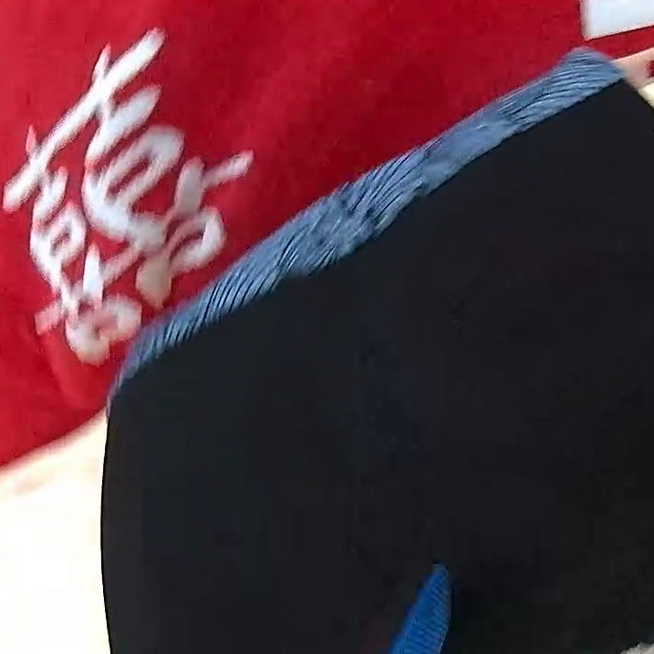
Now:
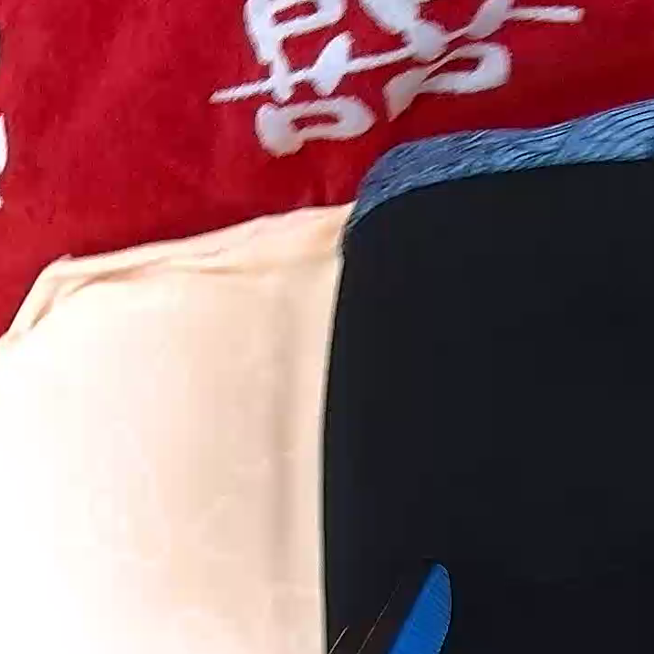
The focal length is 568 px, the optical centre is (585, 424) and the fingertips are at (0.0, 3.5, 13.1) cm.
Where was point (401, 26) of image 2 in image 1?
[125, 228]
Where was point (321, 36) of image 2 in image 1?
[80, 255]
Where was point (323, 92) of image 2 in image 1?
[96, 301]
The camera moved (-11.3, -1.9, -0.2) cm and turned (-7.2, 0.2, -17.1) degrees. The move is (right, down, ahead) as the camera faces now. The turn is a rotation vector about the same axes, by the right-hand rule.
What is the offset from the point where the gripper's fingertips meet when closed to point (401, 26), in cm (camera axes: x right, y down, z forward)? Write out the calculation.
Match in image 1: (125, 228)
Lens distortion: too large to triangulate
Estimated depth ≈ 19.1 cm
Right of the camera ≈ -7.9 cm
Down from the camera ≈ -17.2 cm
From the fingertips = (right, down, depth) - fingertips = (-7.9, -17.2, 19.1) - (0.0, 3.5, 13.1) = (-7.9, -20.7, 6.0) cm
Would closing now pinch that exact spot? no
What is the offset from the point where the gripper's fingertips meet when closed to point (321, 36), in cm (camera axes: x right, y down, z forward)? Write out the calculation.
Match in image 1: (80, 255)
Lens distortion: too large to triangulate
Estimated depth ≈ 18.6 cm
Right of the camera ≈ -11.6 cm
Down from the camera ≈ -17.1 cm
From the fingertips = (right, down, depth) - fingertips = (-11.6, -17.1, 18.6) - (0.0, 3.5, 13.1) = (-11.6, -20.6, 5.5) cm
Would closing now pinch that exact spot? no
